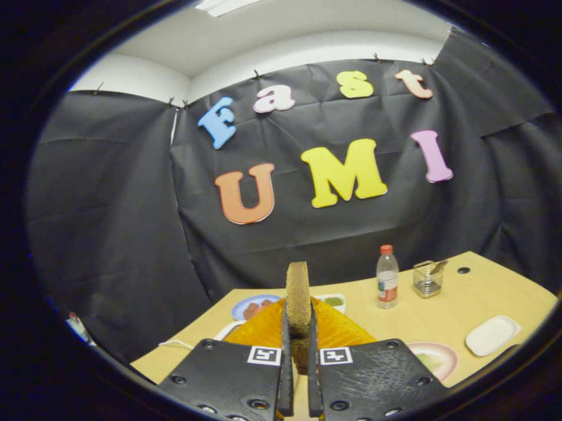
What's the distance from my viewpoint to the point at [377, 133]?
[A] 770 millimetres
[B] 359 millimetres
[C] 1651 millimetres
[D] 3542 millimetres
A
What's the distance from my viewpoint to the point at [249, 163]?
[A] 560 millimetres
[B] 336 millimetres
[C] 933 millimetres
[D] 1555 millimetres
C
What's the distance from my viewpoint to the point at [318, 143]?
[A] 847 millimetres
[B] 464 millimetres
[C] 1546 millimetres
A
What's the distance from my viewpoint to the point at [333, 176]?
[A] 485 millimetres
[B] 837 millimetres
B
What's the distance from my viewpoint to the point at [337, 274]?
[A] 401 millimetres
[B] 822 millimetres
B
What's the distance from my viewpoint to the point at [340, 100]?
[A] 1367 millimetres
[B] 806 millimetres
B
